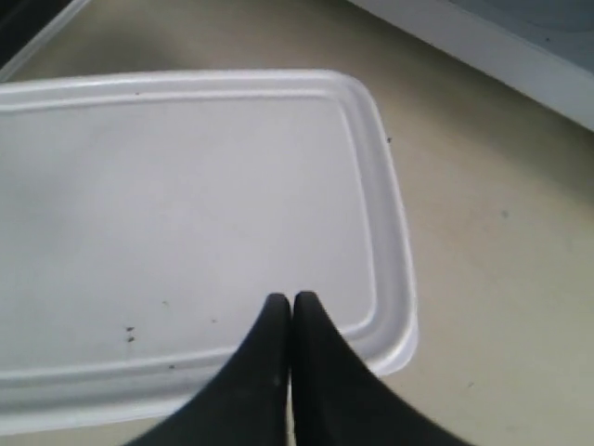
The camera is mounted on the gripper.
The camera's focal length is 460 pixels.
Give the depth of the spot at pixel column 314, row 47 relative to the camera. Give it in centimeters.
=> 30.3
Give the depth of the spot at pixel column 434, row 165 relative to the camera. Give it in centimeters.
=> 27.2
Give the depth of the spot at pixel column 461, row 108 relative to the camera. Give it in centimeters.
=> 29.1
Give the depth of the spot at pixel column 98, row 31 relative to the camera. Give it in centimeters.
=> 29.5
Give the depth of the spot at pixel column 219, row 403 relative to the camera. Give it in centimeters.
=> 6.9
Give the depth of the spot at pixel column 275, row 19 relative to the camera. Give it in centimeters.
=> 31.1
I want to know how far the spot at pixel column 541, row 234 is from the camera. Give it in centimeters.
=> 25.8
